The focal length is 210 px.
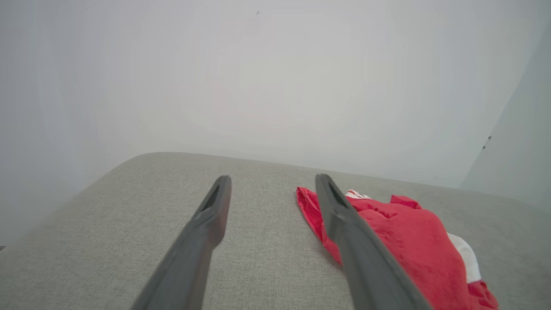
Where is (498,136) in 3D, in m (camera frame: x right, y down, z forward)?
(0.756, -0.043, 0.678)

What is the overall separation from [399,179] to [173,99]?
76.8 centimetres

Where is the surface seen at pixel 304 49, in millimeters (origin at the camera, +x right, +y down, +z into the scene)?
(75, -260, 546)

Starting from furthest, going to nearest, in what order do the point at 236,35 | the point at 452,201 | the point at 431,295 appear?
the point at 236,35
the point at 452,201
the point at 431,295

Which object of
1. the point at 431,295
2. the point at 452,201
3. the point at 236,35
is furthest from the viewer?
the point at 236,35

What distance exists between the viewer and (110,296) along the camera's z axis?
0.206 m

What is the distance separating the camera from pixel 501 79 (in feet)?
1.972

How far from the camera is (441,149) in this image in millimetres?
686

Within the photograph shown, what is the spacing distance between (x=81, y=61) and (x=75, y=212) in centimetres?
45.5

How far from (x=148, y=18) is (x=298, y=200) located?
21.83 inches

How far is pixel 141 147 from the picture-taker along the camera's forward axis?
0.639 metres

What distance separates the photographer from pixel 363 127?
64.3 cm

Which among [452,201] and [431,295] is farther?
[452,201]

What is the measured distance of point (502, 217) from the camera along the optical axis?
1.219 feet

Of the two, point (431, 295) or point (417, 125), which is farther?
point (417, 125)

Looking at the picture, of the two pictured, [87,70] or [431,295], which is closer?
[431,295]

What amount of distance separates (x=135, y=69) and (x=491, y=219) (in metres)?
0.852

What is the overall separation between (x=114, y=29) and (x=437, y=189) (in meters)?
0.846

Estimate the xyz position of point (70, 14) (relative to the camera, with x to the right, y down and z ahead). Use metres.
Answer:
(-0.509, -0.336, 0.488)

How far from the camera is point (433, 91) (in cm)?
60.7

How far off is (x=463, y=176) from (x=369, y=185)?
0.581 m

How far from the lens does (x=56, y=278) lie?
0.214 meters

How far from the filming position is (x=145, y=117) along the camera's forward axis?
1.973 ft
